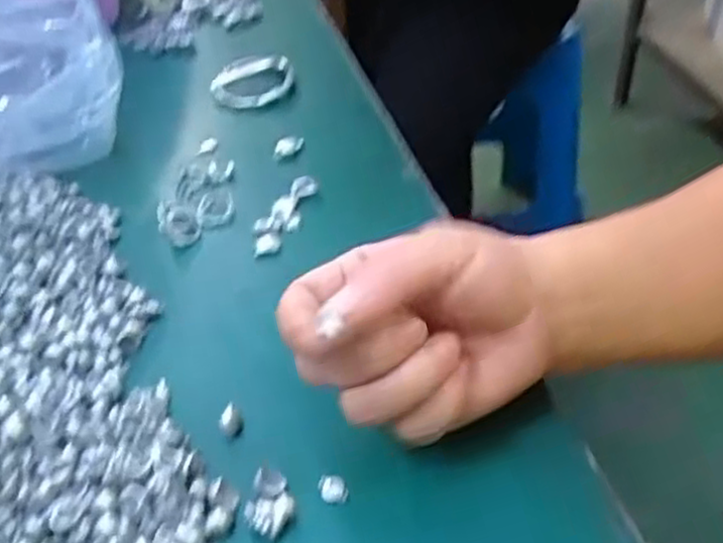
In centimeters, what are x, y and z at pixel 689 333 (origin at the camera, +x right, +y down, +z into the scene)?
(13.4, 2.6, 32.0)

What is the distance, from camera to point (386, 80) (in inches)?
41.94

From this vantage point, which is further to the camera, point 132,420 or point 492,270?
point 132,420

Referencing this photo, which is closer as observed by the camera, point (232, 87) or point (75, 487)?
point (75, 487)

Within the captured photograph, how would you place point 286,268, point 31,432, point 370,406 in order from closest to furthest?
1. point 370,406
2. point 31,432
3. point 286,268

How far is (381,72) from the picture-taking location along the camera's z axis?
3.436 feet

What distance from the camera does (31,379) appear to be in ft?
1.07

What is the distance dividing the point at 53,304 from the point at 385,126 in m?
0.24

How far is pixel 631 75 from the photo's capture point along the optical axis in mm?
1753

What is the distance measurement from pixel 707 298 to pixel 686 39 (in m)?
1.50

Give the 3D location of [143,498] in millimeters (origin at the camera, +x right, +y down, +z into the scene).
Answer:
(-85, 88, 284)

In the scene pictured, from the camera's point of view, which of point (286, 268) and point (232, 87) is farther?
point (232, 87)

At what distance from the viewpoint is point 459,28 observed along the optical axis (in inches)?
41.03

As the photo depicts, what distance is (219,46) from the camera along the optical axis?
602mm

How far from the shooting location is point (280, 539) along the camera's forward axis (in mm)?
280

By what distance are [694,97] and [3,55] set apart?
5.247ft

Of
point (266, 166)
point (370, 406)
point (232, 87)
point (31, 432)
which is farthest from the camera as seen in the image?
point (232, 87)

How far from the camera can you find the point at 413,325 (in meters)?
0.27

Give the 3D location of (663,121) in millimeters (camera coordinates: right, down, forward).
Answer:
(689, -341, 1813)

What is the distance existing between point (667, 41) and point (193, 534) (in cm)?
170.6

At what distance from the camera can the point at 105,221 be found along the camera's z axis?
0.43m

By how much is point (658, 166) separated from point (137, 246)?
1.50 meters
